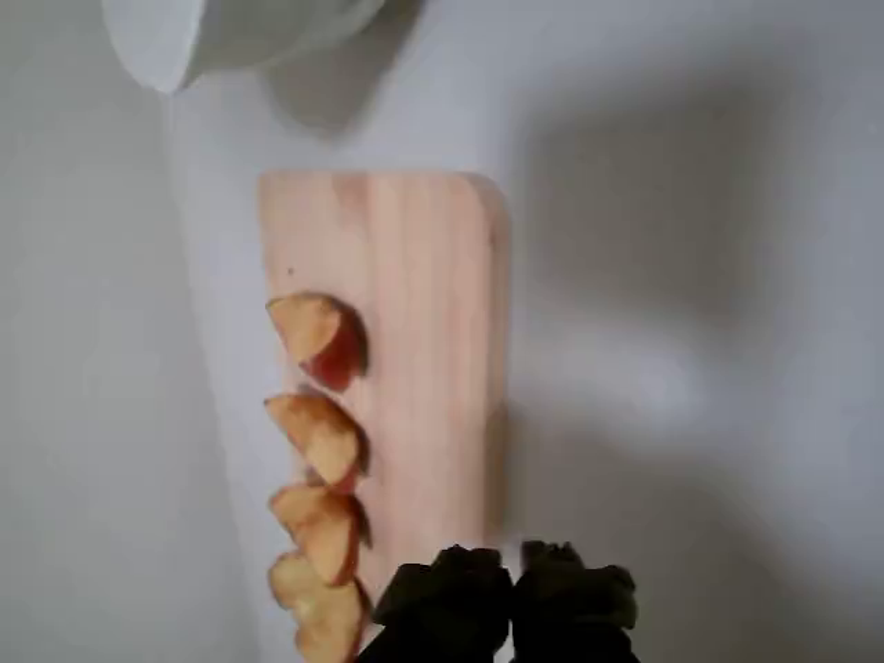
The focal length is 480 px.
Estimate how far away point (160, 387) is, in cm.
31.1
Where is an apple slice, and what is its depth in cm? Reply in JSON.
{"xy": [321, 518], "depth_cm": 16.3}
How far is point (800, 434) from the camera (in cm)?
7.2
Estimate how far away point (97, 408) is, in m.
0.295
